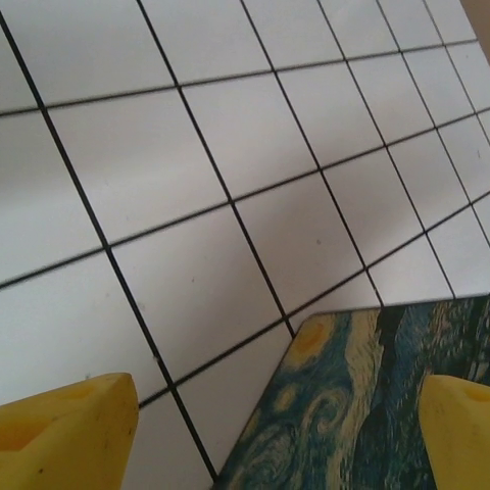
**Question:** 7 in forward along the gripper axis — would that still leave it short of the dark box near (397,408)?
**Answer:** no

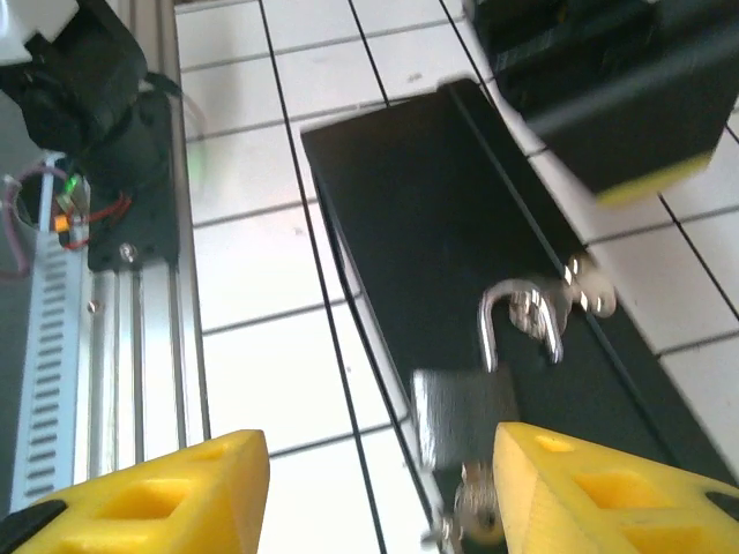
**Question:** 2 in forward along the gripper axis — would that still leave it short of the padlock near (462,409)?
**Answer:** no

